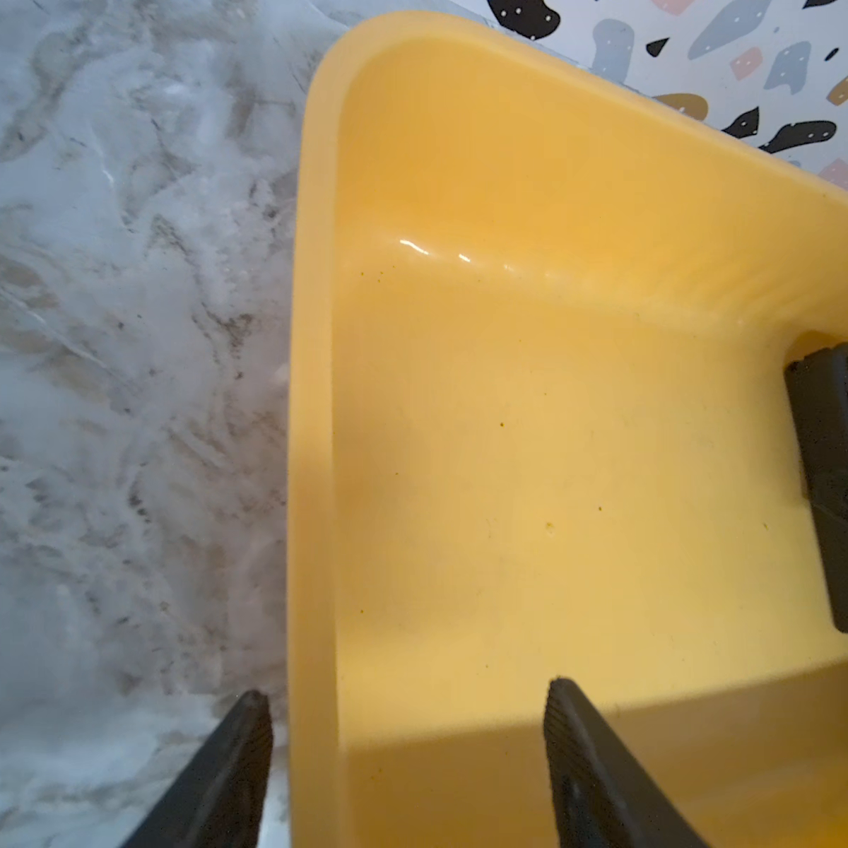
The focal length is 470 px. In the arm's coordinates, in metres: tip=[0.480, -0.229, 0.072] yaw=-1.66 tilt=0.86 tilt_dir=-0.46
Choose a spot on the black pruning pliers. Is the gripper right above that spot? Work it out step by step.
Black pruning pliers: pixel (844, 471)
Spot straight below the gripper: (343, 682)
Offset right in the image ≈ 0.232 m
Offset up in the image ≈ 0.074 m
Image right, in the arm's axes = (cos(yaw), sin(yaw)) = (cos(-1.66), sin(-1.66)) = (-0.089, -0.996)
Image up, in the arm's axes = (-sin(yaw), cos(yaw)) = (0.996, -0.089)
Move = offset right · image right + offset up · image up = 0.232 · (-0.089, -0.996) + 0.074 · (0.996, -0.089) = (0.053, -0.238) m
Goal = tip + move = (0.480, -0.229) + (0.053, -0.238) = (0.533, -0.467) m
Length of the move = √(0.053² + (-0.238)²) = 0.244 m
Lined up (within 0.02 m)? 0.244 ≥ 0.02, so no
